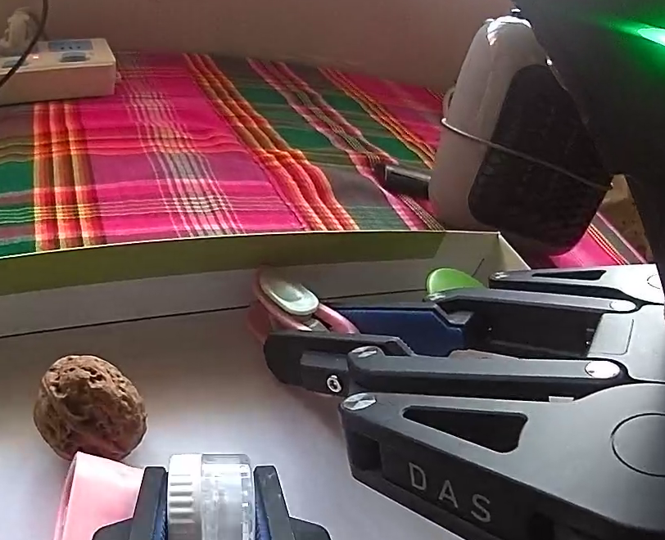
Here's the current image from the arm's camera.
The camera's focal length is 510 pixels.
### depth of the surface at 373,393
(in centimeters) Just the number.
11.0

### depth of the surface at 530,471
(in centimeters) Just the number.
6.9

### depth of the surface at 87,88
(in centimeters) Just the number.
30.7

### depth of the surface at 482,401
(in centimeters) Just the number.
9.2

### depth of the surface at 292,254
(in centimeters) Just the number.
18.6

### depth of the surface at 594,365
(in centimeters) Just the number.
9.5

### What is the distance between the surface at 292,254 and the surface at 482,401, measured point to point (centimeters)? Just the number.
10.7

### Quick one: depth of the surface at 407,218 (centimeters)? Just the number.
29.8

